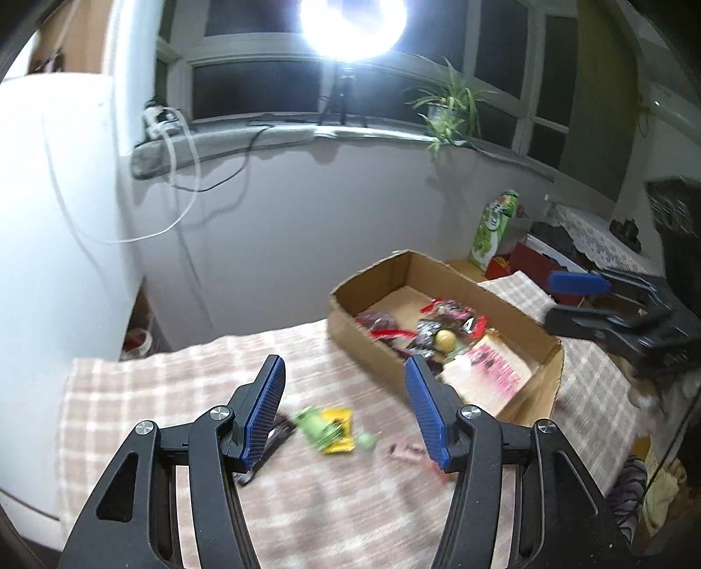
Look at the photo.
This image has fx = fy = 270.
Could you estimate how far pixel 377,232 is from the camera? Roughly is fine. 76 centimeters
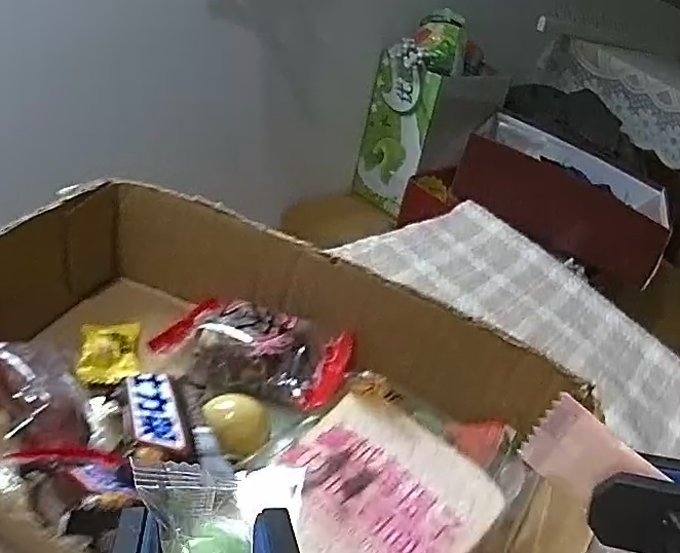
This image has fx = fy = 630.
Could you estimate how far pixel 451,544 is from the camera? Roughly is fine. 20 centimeters
